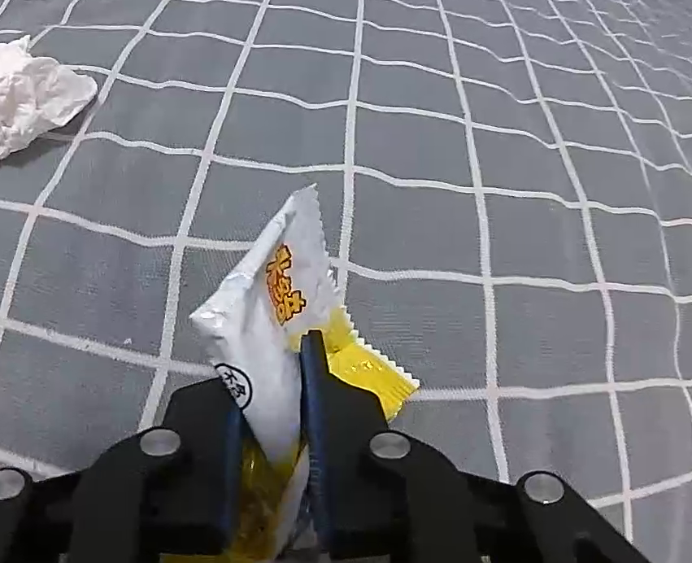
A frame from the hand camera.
| lens-to-spot at pixel 97,259 distance | 14 cm |
| depth offset the spot at pixel 224,80 relative to the spot at pixel 242,210 | 3 cm |
| distance camera to the spot at pixel 682,290 | 18 cm |
| the spot at pixel 73,469 vs the spot at pixel 389,248 nearer | the spot at pixel 73,469 |
| the spot at pixel 4,5 depth (from camera) | 20 cm |
